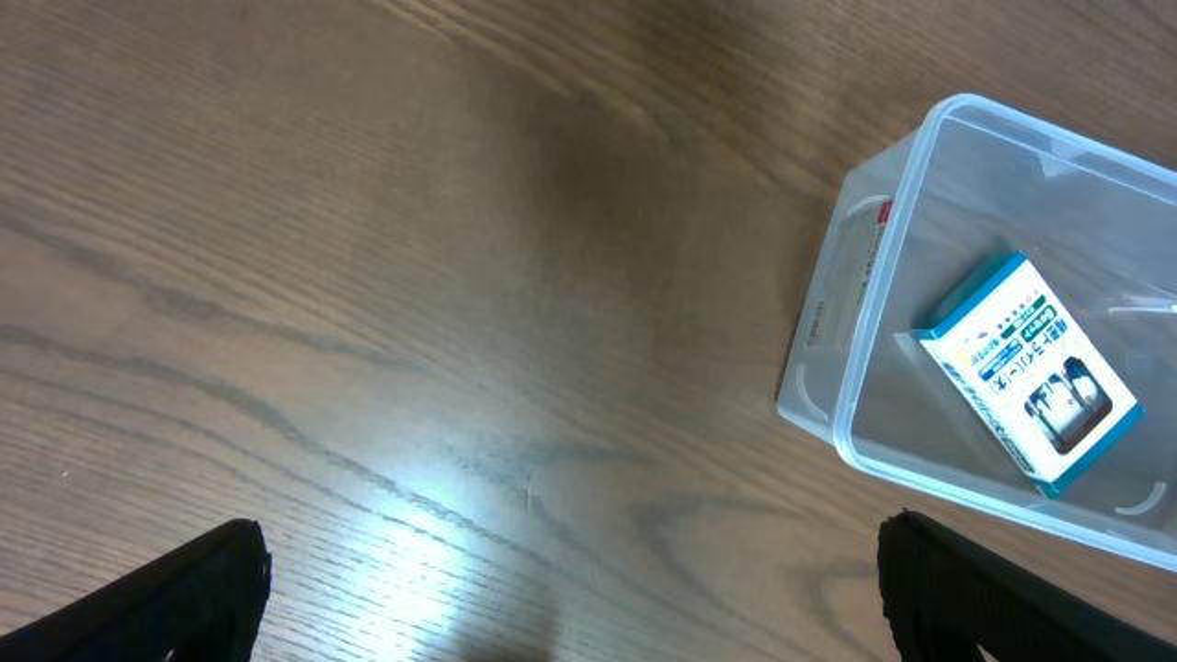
Determine whether the package near (x=1006, y=342) is wider than 6.3in.
Options: Yes | No
No
The package near (x=1006, y=342) length?
Options: 5.2in | 10.7in
5.2in
distance from the package near (x=1006, y=342) to the container near (x=995, y=184)?
Options: 2.4in | 11.5in | 4.1in | 6.9in
4.1in
At what distance from the camera does the package near (x=1006, y=342) appear?
Options: 13.8in | 6.7in | 28.4in
13.8in
